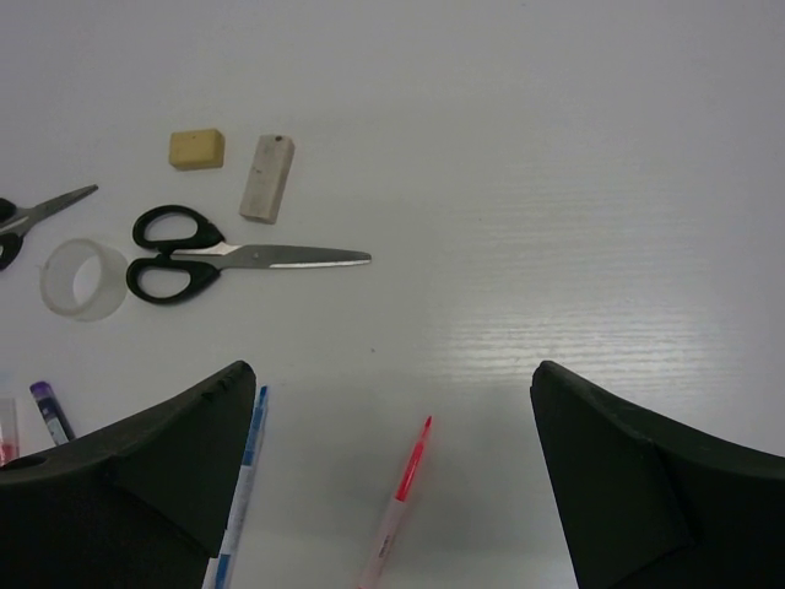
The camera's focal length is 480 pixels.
Verify: TCP axis passes within 4.8 centimetres of the pale block @ (266, 178). Reply YES or NO. Answer: NO
What's the fingertip-to-target distance if the target is the red pen @ (400, 493) in centimeters? Answer: 13.0 centimetres
Which way is the beige eraser @ (196, 149) from the gripper, left or right? Answer: left
Looking at this photo, what's the depth of the beige eraser @ (196, 149) in centimeters? Answer: 30.6 centimetres
How much more forward travel do the fingers need to be level with the pale block @ (266, 178) in centimeters? Answer: 16.9 centimetres
